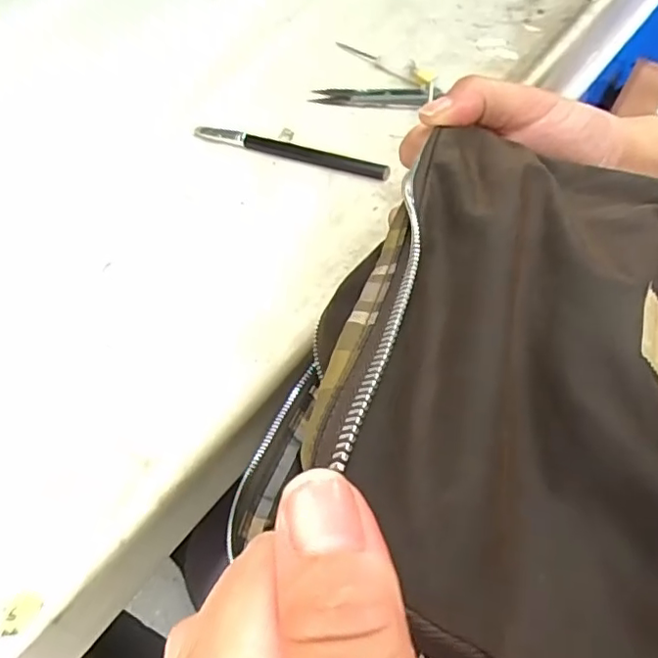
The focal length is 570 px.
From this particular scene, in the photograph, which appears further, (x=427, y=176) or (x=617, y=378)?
(x=427, y=176)

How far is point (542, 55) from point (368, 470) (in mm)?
494

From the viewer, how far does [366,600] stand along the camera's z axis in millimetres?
95

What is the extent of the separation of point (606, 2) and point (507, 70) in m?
0.153

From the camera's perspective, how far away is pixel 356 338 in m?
0.155

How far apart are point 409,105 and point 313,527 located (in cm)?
42.7

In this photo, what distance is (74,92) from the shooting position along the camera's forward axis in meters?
1.440

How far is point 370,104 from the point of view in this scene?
47.3 cm

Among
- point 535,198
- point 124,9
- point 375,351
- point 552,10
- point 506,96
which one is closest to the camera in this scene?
point 375,351

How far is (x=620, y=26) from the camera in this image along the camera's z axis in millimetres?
640

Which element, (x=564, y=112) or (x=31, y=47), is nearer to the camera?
(x=564, y=112)

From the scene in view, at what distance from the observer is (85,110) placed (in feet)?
4.920

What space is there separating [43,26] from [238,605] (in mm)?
1569

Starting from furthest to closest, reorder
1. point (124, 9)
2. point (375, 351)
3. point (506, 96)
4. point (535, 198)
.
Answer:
1. point (124, 9)
2. point (506, 96)
3. point (535, 198)
4. point (375, 351)

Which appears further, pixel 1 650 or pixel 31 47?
pixel 31 47

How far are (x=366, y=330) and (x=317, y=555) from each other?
0.070m

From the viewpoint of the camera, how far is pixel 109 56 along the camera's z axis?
1.405 metres

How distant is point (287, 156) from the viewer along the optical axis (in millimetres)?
426

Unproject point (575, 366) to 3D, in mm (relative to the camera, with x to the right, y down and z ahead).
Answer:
(73, 11, 170)

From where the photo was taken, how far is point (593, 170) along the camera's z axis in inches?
10.30

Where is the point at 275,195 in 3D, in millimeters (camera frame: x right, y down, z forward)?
(-38, -96, 412)

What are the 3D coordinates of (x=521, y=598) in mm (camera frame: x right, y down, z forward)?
(42, 60, 126)

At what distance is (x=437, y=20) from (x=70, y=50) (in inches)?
43.64
